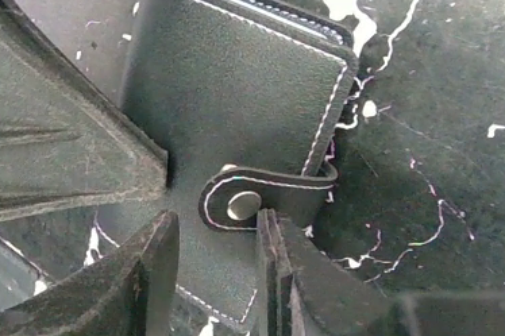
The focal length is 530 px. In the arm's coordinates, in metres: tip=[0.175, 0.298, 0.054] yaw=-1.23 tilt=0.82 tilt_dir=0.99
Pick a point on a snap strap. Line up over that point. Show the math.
Snap strap: at (251, 199)
Going straight down, the gripper lands at: (235, 208)
Offset right in the picture ≈ 0.003 m
Offset up in the picture ≈ 0.002 m
Picture right, in the arm's axes = (cos(yaw), sin(yaw)) = (cos(-1.23), sin(-1.23)) = (0.334, -0.942)
Picture up, in the arm's axes = (-sin(yaw), cos(yaw)) = (0.942, 0.334)
Move = offset right × picture right + offset up × picture up = 0.003 × (0.334, -0.942) + 0.002 × (0.942, 0.334) = (0.003, -0.002) m
Goal = tip + move = (0.175, 0.298) + (0.003, -0.002) = (0.178, 0.296) m
Distance to move = √(0.003² + (-0.002)²) = 0.004 m
Lined up before moving (within 0.02 m)? 0.004 < 0.02, so yes
